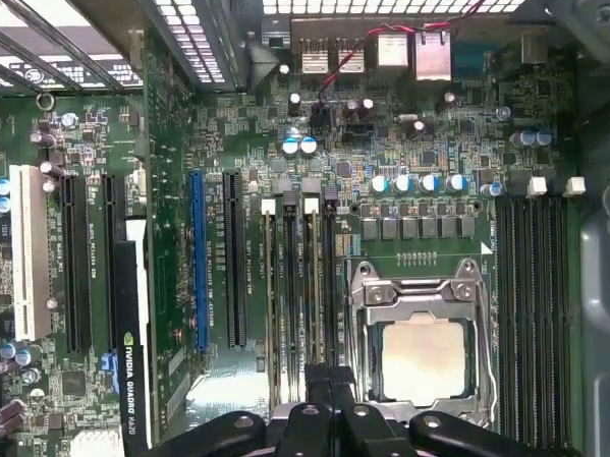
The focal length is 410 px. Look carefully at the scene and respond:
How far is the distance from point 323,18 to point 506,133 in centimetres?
11.6

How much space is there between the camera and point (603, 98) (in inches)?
7.83

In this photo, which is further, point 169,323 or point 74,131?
point 74,131

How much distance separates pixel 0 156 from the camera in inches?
8.05

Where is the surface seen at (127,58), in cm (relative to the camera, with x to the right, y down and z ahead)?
(-7.2, -6.9, 16.2)

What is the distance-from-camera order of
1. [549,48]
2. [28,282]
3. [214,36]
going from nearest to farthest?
[214,36]
[28,282]
[549,48]

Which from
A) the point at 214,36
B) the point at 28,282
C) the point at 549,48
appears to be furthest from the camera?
the point at 549,48

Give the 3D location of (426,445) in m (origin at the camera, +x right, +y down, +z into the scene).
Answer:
(0.031, 0.055, 0.101)

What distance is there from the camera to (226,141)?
0.692 ft

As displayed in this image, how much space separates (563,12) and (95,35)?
187 mm

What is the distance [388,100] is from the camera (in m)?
0.214

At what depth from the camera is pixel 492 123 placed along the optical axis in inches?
8.55

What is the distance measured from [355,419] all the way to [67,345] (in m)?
0.160

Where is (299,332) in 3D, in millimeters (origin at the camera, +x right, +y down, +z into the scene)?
(-3, 54, 211)

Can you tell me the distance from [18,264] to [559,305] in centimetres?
27.6

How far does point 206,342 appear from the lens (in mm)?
209

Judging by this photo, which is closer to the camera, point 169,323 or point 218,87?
point 169,323

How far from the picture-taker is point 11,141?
0.205 m

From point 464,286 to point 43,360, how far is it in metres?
0.223

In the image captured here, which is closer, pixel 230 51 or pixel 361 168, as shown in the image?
pixel 230 51

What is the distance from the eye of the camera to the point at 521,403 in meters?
0.215

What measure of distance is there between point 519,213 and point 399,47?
0.107m

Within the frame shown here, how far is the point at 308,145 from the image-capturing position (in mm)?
203
